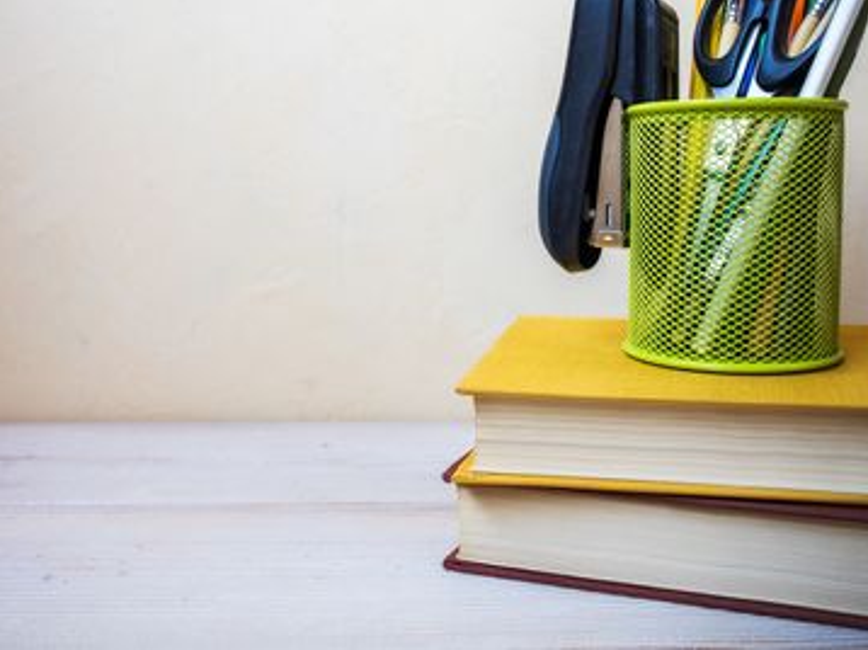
the scissors @ [762, 27] z-depth:
18.6 in
distance from camera to the black stapler @ [597, 110]:
20.1 in
the green mesh pencil holder @ [735, 234] z distance from camera:
17.8 in
point-to-point distance the scissors @ [762, 27]–the black stapler @ [597, 110]:
2.8 in
range to point [343, 112]:
24.9 in
point [769, 481] distance from viewpoint:
16.2 in
nearer of point [709, 348] and point [209, 156]:
point [709, 348]
3D dist the green mesh pencil holder @ [735, 234] to point [709, 348]:
1.6 in
